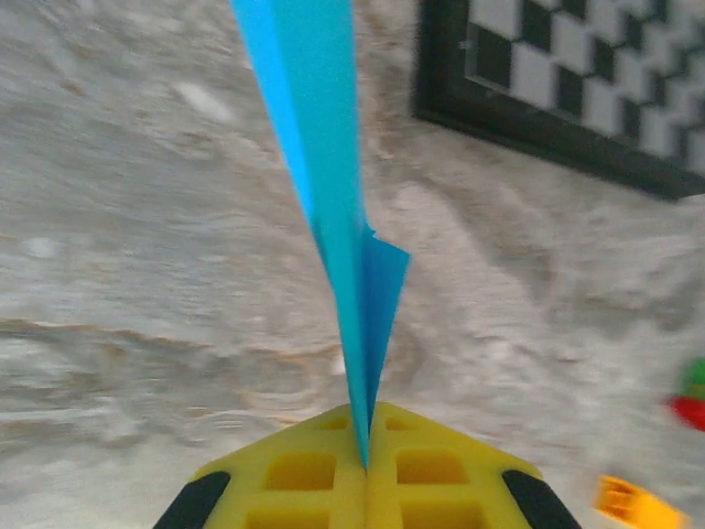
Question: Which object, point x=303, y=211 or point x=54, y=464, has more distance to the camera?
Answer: Point x=303, y=211

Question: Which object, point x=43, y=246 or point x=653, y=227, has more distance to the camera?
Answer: Point x=653, y=227

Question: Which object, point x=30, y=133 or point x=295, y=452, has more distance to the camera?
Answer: Point x=30, y=133

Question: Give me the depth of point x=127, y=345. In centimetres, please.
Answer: About 22.2cm

